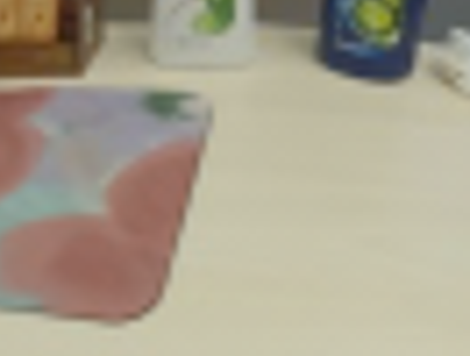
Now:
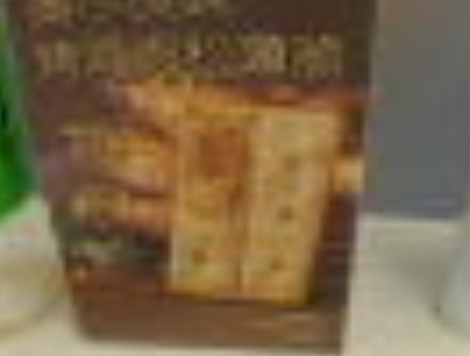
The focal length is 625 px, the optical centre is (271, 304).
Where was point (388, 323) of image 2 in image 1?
[115, 62]
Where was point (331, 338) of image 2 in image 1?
[74, 62]
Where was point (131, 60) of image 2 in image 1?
out of view
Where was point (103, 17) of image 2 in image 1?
out of view
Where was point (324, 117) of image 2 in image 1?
out of view
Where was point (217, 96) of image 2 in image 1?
out of view
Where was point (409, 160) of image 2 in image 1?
hidden
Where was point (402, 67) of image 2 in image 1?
out of view
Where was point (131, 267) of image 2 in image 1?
out of view
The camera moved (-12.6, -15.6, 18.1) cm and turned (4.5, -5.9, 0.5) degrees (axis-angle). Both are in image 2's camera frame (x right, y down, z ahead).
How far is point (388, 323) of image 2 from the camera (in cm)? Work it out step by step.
In image 1: (115, 62)
Lens distortion: too large to triangulate
Depth by eye ≈ 28.4 cm
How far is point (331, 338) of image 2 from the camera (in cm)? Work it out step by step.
In image 1: (74, 62)
Lens distortion: too large to triangulate
Depth by eye ≈ 26.1 cm
